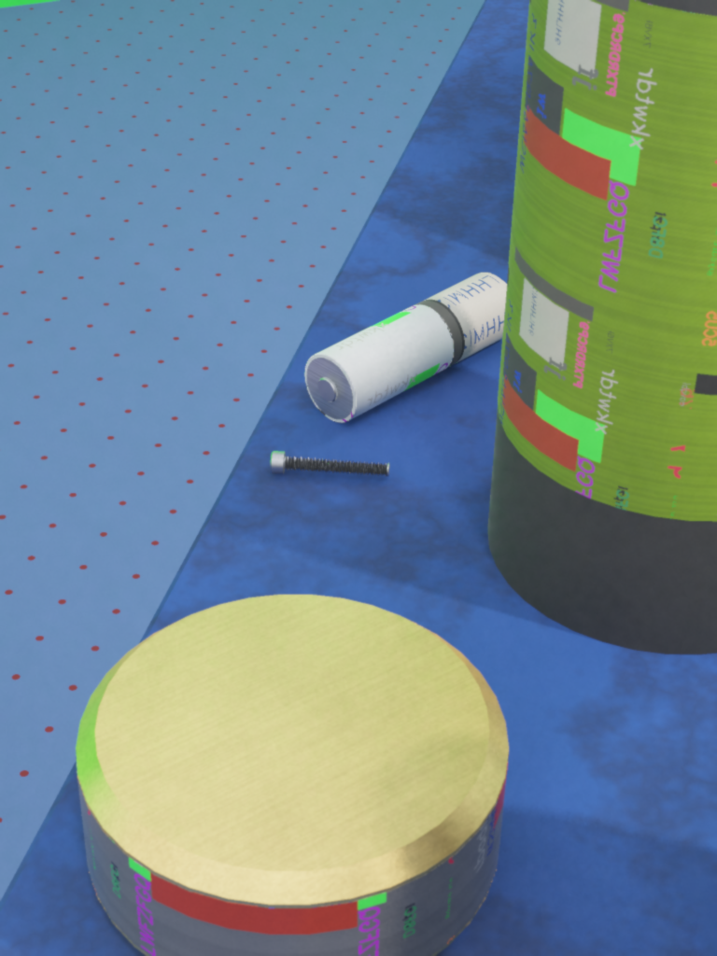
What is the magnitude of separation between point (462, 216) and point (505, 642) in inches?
8.88

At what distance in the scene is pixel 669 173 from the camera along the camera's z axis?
328 millimetres

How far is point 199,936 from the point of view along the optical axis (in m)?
0.303

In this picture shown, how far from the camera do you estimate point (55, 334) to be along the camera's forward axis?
1978 millimetres

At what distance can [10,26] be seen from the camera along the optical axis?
2792 mm

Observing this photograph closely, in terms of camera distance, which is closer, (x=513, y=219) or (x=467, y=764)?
(x=467, y=764)

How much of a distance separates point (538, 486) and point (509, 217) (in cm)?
21.3

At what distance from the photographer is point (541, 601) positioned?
0.406 metres

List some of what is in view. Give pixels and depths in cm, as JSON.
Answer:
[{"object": "bolt", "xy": [320, 465], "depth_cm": 45.0}]

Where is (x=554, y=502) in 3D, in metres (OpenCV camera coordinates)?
(0.046, 0.006, 0.388)

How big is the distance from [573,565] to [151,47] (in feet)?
8.128

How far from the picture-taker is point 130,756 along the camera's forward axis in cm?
31.7

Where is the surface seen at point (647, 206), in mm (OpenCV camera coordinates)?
(58, -54, 334)

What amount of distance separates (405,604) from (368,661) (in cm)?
7.0

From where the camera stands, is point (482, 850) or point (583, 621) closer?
point (482, 850)

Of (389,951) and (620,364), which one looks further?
(620,364)

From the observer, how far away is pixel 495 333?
0.499 m

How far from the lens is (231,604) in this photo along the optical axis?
0.354 meters
